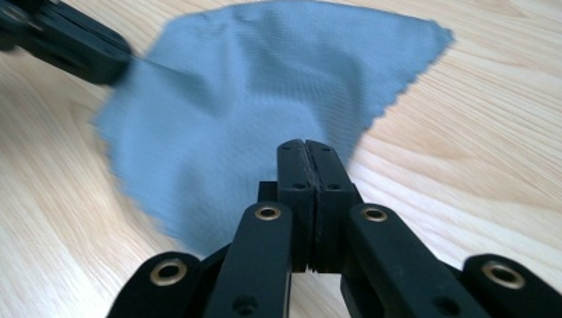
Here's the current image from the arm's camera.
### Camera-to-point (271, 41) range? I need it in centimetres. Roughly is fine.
roughly 20 cm

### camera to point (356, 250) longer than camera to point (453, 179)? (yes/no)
no

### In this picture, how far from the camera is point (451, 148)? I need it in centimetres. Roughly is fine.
roughly 17 cm

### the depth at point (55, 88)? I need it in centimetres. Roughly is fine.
roughly 20 cm

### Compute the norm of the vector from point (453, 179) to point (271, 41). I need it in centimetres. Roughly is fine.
roughly 14 cm

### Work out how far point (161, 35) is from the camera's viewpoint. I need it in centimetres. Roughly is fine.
roughly 22 cm

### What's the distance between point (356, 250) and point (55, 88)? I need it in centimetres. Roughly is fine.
roughly 23 cm

